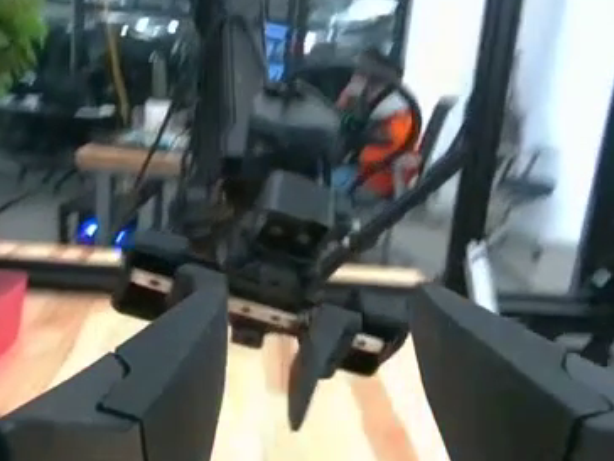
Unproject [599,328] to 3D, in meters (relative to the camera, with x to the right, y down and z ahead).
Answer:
(0.403, 0.135, 0.780)

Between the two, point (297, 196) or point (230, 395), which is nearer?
point (297, 196)

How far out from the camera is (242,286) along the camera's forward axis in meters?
0.341

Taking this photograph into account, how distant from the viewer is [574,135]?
12.088 feet

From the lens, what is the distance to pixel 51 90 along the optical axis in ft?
12.853

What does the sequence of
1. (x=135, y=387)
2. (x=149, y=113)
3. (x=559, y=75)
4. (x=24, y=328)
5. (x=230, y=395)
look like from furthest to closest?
(x=559, y=75), (x=149, y=113), (x=24, y=328), (x=230, y=395), (x=135, y=387)

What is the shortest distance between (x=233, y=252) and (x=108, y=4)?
4.151m

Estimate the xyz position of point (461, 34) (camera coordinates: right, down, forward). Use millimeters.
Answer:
(1194, -1523, 4277)

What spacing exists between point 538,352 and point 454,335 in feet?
0.045

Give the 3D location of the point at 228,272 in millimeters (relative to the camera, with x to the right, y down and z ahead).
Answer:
(-50, 26, 342)

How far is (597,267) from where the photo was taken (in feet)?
2.664

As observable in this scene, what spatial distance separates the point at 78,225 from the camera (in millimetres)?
2496

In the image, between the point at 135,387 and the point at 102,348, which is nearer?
the point at 135,387

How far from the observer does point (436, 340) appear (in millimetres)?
96

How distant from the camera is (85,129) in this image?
398.4cm

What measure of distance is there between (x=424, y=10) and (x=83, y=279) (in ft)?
13.528

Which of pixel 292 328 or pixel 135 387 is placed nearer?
pixel 135 387

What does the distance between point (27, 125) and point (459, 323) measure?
4537 millimetres

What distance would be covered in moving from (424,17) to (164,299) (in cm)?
435.8

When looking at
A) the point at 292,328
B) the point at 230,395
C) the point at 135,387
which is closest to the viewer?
the point at 135,387

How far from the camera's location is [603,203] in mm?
2787

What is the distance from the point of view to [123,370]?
2.68 inches

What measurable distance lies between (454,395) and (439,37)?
455.6 centimetres
